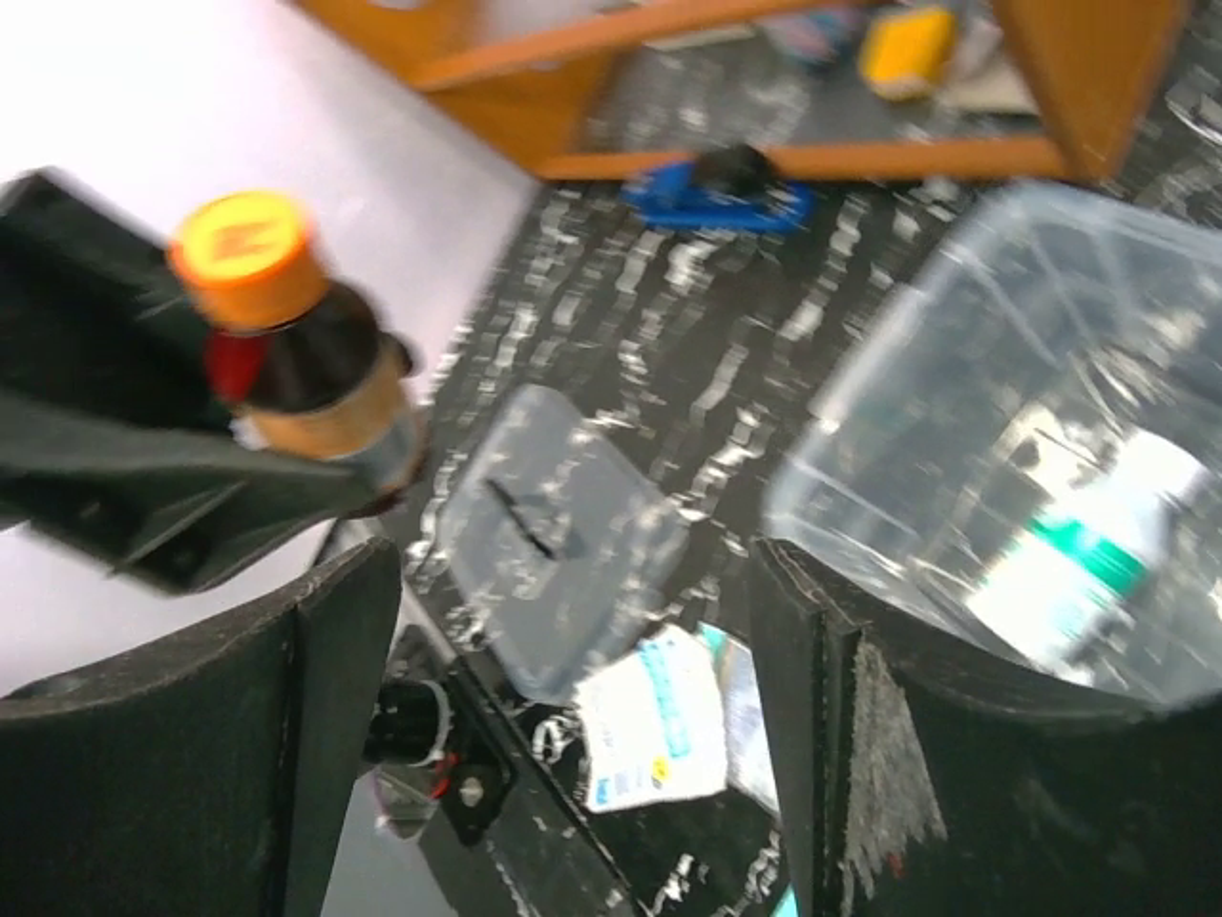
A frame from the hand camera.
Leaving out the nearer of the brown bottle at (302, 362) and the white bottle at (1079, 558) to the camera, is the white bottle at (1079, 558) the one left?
Yes.
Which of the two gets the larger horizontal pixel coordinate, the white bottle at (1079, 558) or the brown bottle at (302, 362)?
The white bottle.
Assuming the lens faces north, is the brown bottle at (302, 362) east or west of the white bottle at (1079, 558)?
West.
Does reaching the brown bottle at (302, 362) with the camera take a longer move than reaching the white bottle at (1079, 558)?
No.
